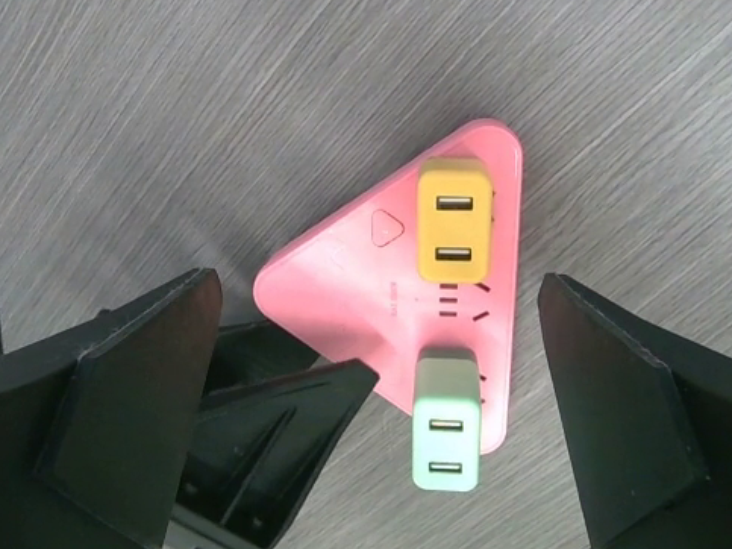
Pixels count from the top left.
Q1. A tool is carried from the pink socket straight over to the yellow plug. Does it head right or left in the picture?
A1. Right.

Q2. Wiping the photo from its right edge toward its left edge, which gets reached sooner, the pink socket or the yellow plug?
A2. The yellow plug.

